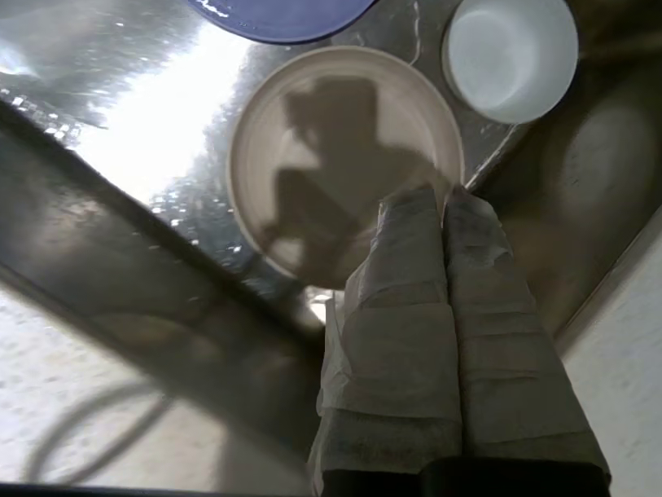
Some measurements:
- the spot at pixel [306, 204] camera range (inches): 17.4
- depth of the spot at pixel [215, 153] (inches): 16.8
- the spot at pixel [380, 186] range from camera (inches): 17.8
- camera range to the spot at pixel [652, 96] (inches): 14.7
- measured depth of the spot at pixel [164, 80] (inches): 16.1
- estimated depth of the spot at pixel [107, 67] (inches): 15.7
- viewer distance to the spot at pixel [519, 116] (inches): 17.5
